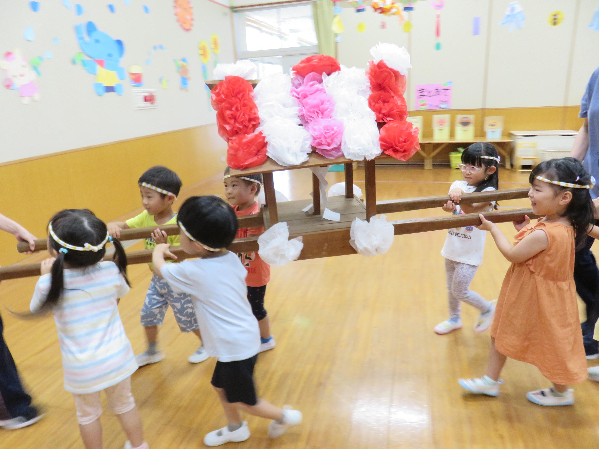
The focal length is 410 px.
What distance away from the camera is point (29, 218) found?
11.9 feet

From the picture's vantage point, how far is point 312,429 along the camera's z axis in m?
1.71

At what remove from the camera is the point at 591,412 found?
5.65 feet

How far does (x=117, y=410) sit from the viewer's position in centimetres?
151

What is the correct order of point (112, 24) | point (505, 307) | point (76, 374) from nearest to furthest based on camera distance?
point (76, 374), point (505, 307), point (112, 24)

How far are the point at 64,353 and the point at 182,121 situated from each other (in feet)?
17.0

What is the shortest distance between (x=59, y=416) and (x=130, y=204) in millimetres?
3348

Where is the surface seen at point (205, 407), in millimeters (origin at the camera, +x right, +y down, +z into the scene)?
(-429, 835, 1872)

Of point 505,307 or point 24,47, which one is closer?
point 505,307

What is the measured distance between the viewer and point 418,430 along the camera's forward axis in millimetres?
1663

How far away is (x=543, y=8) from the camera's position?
21.4ft

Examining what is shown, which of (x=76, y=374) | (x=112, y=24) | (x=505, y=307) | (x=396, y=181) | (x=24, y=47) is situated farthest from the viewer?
(x=396, y=181)

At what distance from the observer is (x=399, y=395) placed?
1.87 m

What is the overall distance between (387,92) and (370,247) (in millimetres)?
575

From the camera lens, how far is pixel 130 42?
15.8 feet

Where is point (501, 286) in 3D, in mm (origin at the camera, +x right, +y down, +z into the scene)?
(1290, 397, 2625)

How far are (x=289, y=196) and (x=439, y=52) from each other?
389cm

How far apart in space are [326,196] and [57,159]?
10.4ft

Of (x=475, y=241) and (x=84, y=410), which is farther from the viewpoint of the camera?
(x=475, y=241)

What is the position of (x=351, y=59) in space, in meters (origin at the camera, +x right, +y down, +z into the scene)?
(0.95, -3.03, 7.54)

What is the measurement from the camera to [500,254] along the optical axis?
335 centimetres

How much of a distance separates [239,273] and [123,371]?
0.53 m

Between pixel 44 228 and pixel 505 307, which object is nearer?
pixel 505 307
